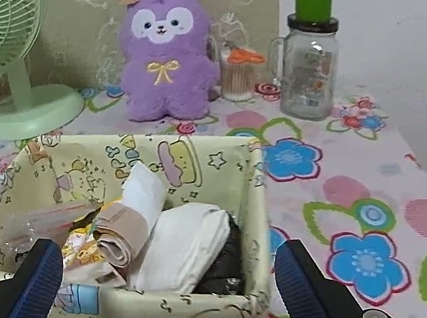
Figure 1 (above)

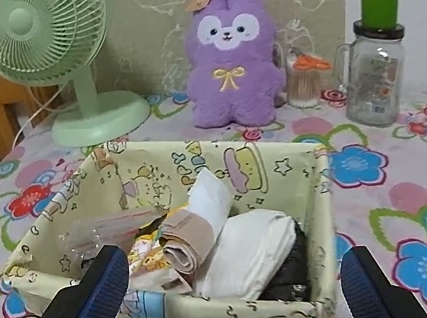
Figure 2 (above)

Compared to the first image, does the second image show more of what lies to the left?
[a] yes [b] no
a
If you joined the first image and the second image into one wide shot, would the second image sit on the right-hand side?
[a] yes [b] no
b
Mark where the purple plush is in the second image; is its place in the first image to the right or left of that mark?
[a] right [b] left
b
